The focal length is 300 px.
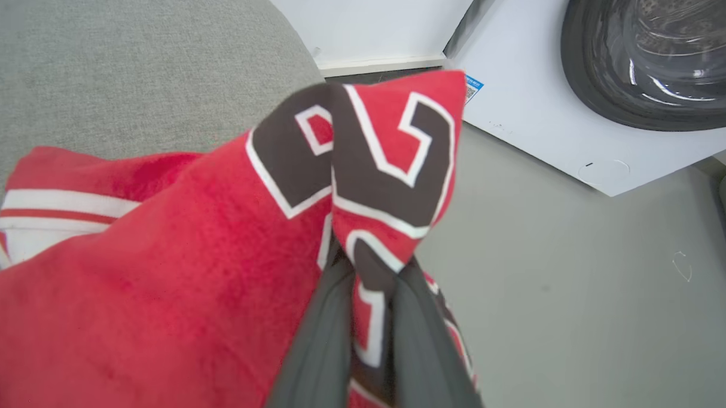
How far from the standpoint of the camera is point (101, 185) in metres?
0.121

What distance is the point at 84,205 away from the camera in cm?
11.5

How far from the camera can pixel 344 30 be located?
1.836 ft

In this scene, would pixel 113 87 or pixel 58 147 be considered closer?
pixel 58 147

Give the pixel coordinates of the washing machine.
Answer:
[644,58]

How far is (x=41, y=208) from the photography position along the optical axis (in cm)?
11.0

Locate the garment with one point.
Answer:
(165, 261)

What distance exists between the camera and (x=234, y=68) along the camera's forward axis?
206mm

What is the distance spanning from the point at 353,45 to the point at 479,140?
43.6 centimetres

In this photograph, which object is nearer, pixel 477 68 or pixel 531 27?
pixel 531 27

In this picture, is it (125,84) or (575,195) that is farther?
(575,195)

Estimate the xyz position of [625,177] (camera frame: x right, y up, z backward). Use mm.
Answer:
(677, 68, -722)

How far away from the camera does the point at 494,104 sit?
72.7 cm

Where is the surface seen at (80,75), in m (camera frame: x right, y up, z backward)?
(-0.162, 0.074, -0.162)

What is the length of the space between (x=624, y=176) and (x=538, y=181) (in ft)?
0.676

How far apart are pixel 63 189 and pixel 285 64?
6.61 inches

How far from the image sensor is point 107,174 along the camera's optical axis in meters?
0.123

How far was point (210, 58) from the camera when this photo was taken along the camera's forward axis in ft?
0.663

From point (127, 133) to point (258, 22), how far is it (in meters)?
0.150
